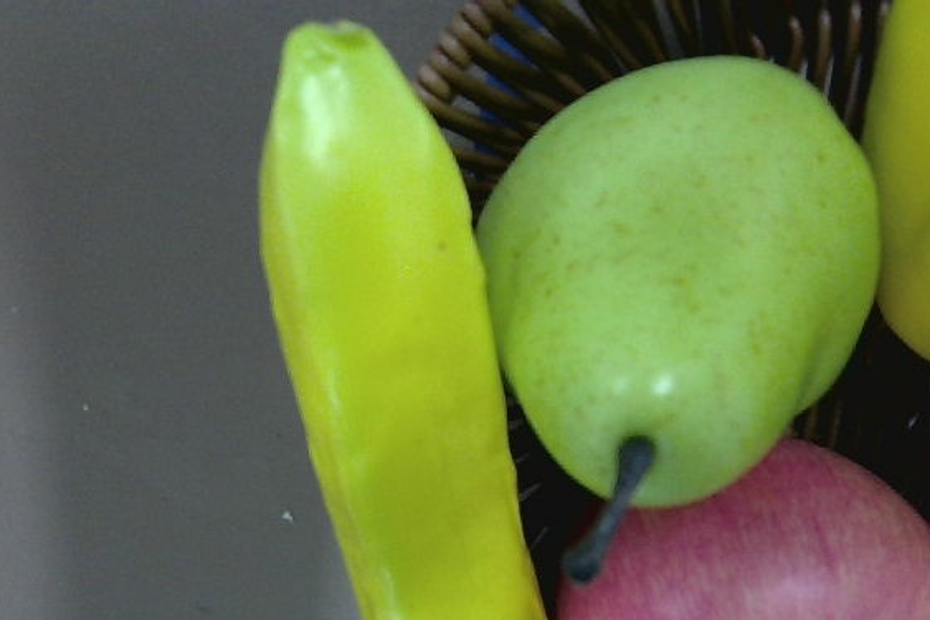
- Is the green pear at (678, 238) small enough across to fit a 10 centimetres opening?
- Yep
- Estimate how far from the lens the green pear at (678, 238) is. Answer in centimetres.
- ~10.9 centimetres
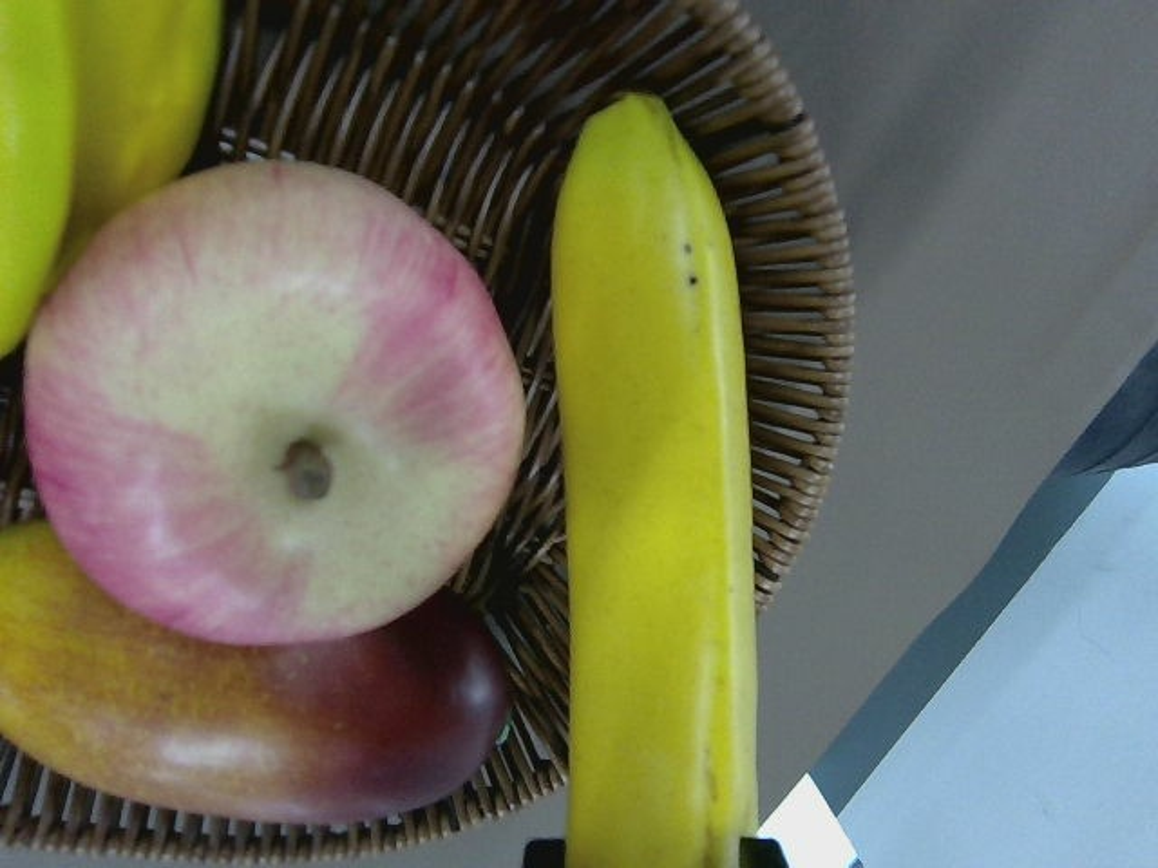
- Is the pink apple at (275, 389) small enough across to fit a 10 centimetres opening?
- Yep
- Estimate how far from the lens the pink apple at (275, 389) is. Answer in centimetres.
- ~12.8 centimetres
